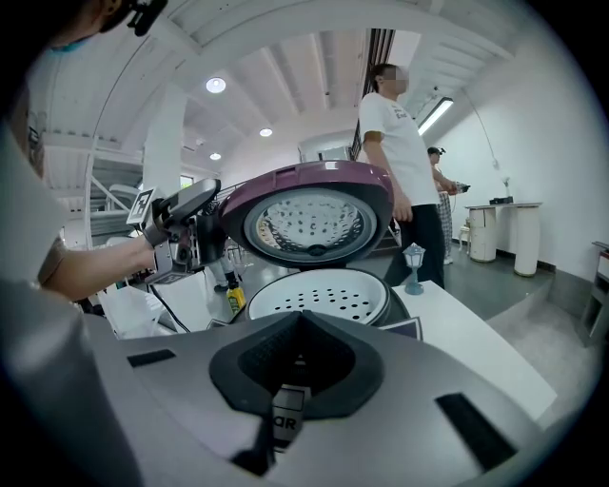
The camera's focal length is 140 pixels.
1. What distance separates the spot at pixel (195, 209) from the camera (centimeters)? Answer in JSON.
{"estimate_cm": 16.7}
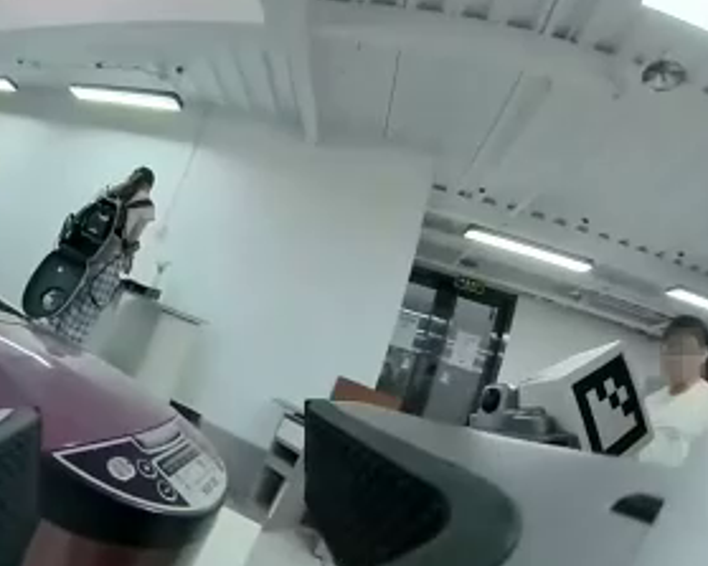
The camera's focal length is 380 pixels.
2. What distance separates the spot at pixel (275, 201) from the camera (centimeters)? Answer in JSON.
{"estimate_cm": 297.6}
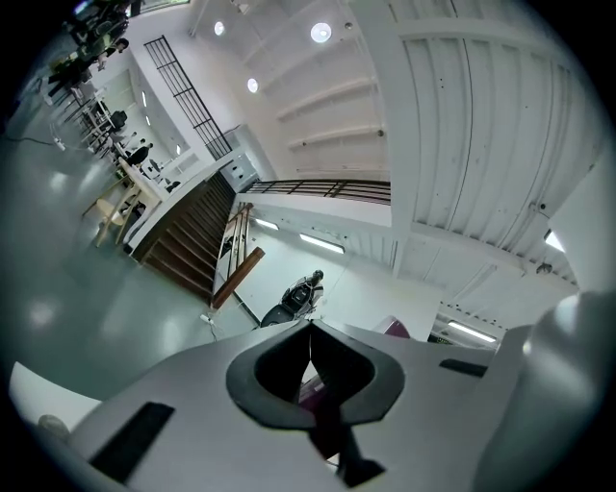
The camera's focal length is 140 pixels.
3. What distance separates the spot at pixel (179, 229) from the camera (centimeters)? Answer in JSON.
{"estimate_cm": 210.5}
